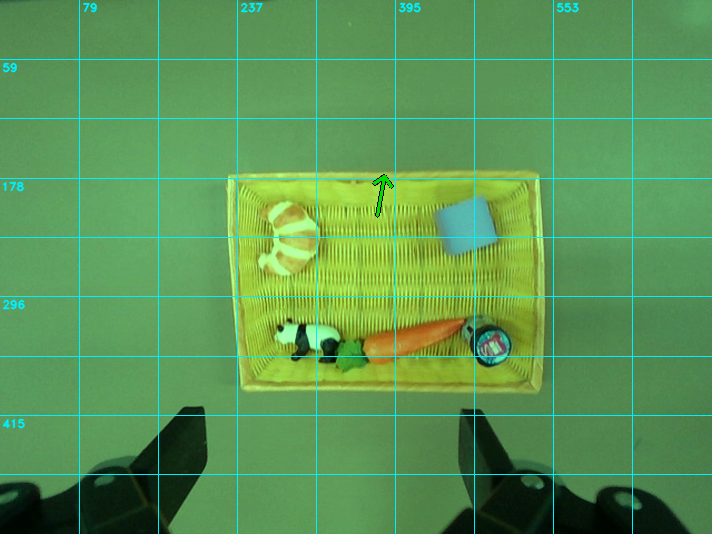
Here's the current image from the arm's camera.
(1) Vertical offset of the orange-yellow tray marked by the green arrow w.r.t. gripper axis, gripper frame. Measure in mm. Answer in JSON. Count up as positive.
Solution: {"up_mm": 148}
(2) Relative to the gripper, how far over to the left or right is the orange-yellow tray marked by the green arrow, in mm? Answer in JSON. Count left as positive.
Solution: {"left_mm": -41}
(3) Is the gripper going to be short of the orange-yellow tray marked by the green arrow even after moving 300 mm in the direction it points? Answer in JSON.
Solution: {"answer": true}
